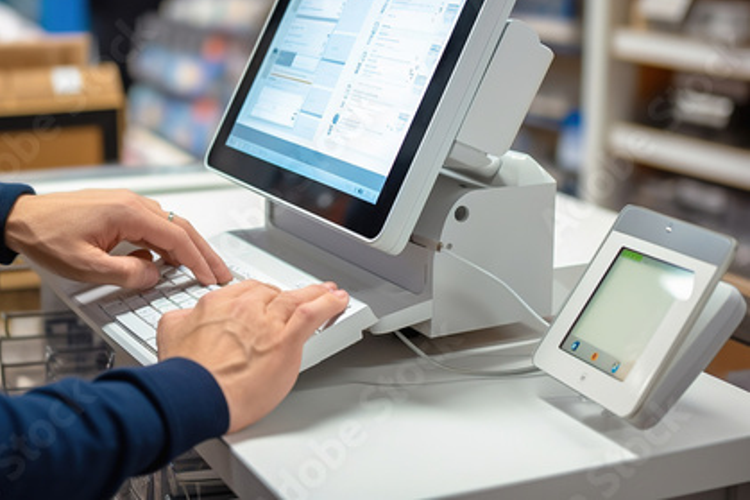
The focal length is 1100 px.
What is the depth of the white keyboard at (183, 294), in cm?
113.3
